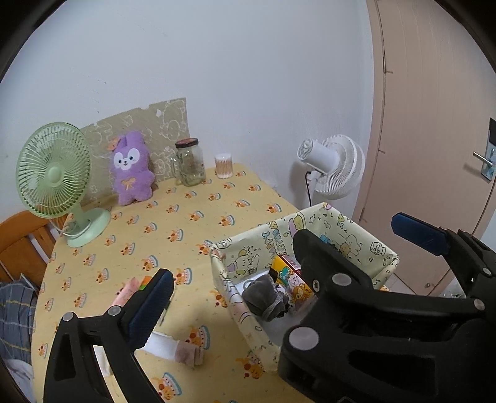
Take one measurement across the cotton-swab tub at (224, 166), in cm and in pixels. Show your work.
Physical size ≈ 8.2 cm
Edge pixels: (223, 153), (225, 178)
Apparent size = √((225 − 223)² + (178 − 153)²) = 25 px
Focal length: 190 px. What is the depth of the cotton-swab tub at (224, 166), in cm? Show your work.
Depth = focal length × physical size ÷ apparent size = 190 × 8.2 ÷ 25 = 62.3 cm
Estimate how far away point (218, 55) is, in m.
0.47
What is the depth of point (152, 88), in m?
0.45
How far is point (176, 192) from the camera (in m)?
0.55
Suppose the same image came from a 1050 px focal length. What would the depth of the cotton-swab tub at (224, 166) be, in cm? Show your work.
Depth = focal length × physical size ÷ apparent size = 1050 × 8.2 ÷ 25 = 344.4 cm
